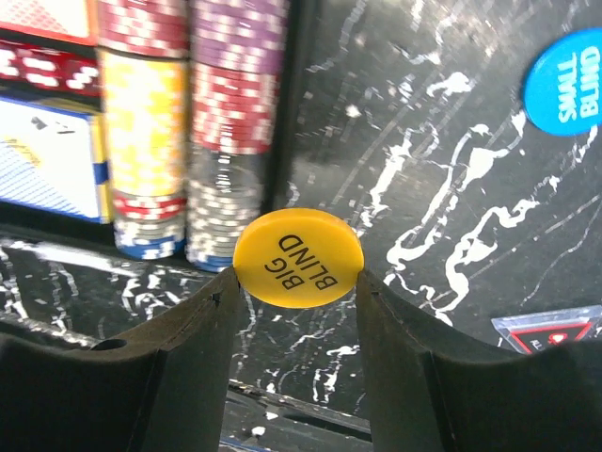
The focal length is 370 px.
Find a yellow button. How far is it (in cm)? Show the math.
Position in the image: (297, 256)
Edges: (233, 258), (363, 258)
Span in the image = 363 - 233 = 130 px
Physical span ≈ 4.9 cm
Depth = focal length × physical span / span in the image = 370 × 4.9 / 130 = 13.9 cm
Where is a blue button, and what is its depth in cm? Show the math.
Position in the image: (562, 80)
Edges: (562, 39), (562, 136)
Span in the image = 136 - 39 = 97 px
Physical span ≈ 4.8 cm
Depth = focal length × physical span / span in the image = 370 × 4.8 / 97 = 18.3 cm
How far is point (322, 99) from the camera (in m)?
0.205
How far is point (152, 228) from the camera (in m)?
0.204
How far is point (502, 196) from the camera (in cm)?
22.2
